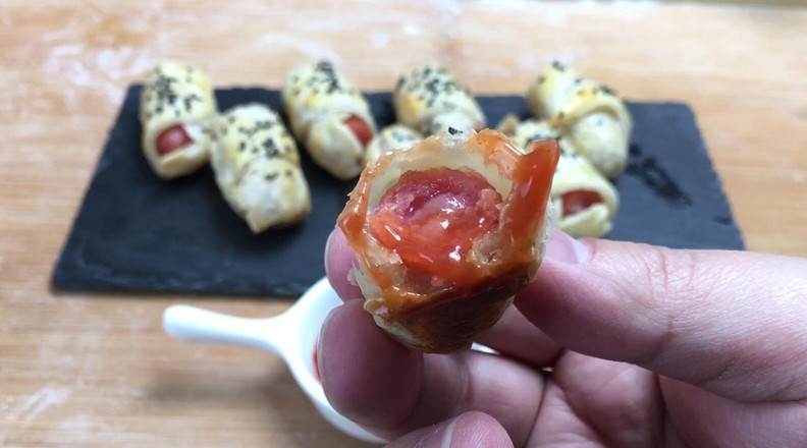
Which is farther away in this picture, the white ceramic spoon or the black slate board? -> The black slate board
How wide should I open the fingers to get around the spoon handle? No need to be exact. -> 1 cm
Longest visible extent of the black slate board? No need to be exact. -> 30 cm
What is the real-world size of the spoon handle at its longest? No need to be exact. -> 4 cm
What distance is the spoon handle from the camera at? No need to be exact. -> 41 cm
